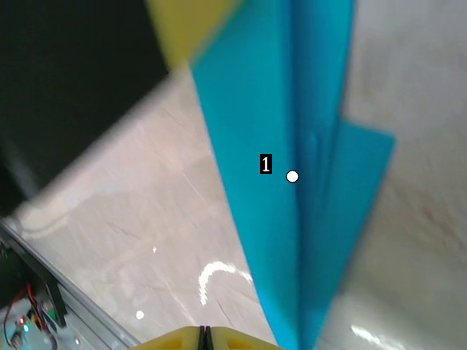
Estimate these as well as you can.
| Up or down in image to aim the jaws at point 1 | Up |
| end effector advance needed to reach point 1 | 2.3 cm |
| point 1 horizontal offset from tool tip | Right: 2.4 cm |
